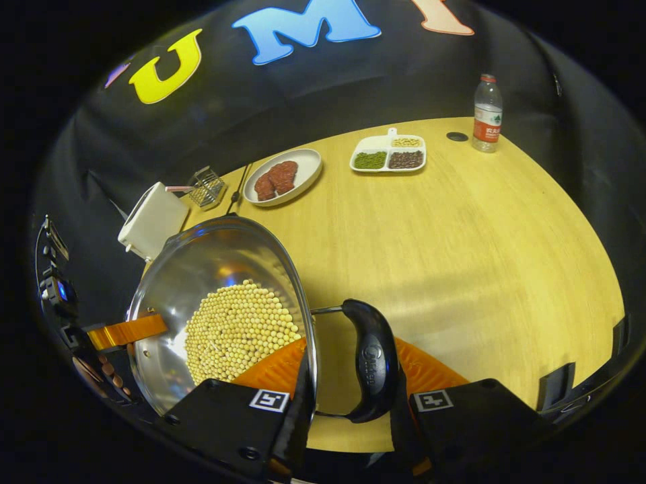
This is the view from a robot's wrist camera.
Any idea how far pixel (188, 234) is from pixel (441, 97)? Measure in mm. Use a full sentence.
distance from pixel (188, 234) to pixel (441, 97) is roughly 699 millimetres
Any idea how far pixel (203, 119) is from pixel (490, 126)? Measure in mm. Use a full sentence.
distance from pixel (203, 119) to pixel (490, 126) is roughly 752 millimetres
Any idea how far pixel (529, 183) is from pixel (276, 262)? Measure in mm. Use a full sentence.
distance from pixel (529, 183) to pixel (276, 262) is roughly 448 millimetres
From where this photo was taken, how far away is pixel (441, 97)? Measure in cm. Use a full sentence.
The distance from the camera to pixel (441, 97) is 41.7 centimetres.
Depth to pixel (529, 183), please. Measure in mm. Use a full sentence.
Measured from the camera, pixel (529, 183) is 250 millimetres away.
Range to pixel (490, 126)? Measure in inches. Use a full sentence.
Pixel (490, 126) sits 10.8 inches from the camera.
